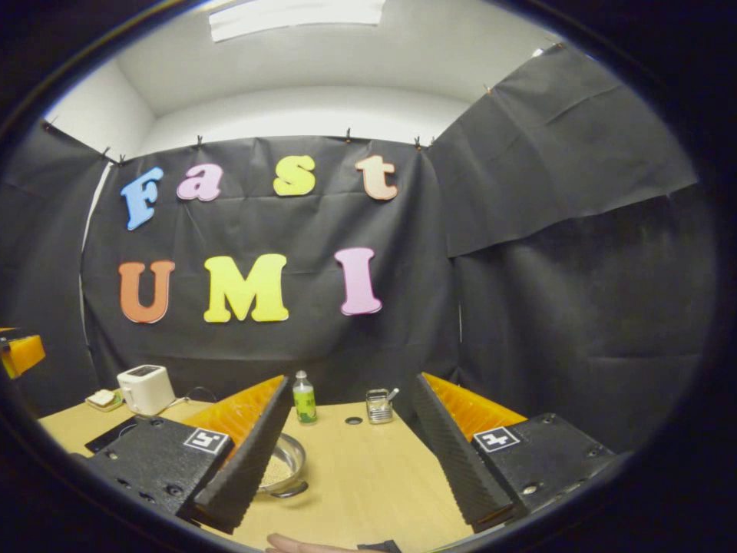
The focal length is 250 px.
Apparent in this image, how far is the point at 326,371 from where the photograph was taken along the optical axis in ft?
3.063

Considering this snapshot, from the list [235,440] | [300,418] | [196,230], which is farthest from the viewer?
[196,230]

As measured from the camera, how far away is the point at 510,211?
76.2cm

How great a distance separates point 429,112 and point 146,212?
2.132 meters

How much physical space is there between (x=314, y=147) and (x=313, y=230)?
1.827ft

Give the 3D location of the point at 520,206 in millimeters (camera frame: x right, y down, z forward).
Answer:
(532, -276, 708)

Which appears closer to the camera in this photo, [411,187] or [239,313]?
[239,313]

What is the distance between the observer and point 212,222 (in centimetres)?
89.5

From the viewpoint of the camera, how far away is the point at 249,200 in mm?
972

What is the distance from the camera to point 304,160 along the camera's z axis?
42.57 inches

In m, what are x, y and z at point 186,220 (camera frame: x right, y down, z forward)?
(-0.804, -0.296, 0.855)

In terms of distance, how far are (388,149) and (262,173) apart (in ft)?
2.289

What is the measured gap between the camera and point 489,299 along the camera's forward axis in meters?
0.882

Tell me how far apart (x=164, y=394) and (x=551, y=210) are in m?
1.485

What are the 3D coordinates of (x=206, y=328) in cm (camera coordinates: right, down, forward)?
(-65.7, 23.9, 82.9)

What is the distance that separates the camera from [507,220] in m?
0.778

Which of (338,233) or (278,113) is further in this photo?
(278,113)

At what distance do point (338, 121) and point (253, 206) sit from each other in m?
0.890

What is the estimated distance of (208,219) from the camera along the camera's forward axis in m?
0.890

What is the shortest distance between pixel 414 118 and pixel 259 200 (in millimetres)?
1401

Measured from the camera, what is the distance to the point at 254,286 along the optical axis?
3.027 ft

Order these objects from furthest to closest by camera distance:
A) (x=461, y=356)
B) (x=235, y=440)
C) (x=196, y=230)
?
(x=461, y=356)
(x=196, y=230)
(x=235, y=440)

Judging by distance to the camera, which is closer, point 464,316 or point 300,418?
point 300,418
